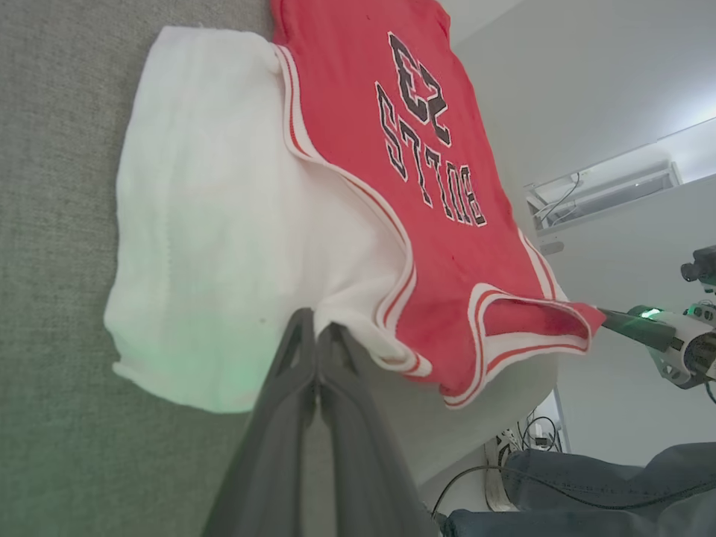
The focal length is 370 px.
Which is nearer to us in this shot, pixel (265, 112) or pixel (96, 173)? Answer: Pixel (96, 173).
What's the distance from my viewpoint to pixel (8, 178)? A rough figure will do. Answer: About 10 centimetres.
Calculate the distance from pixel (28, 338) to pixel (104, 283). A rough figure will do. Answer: About 3 centimetres.
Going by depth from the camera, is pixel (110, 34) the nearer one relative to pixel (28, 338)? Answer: No.
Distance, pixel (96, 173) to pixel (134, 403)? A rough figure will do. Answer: About 8 centimetres.
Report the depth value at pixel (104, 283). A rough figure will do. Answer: About 11 centimetres.
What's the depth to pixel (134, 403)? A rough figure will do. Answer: About 12 centimetres.
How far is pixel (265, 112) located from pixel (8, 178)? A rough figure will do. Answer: About 10 centimetres.
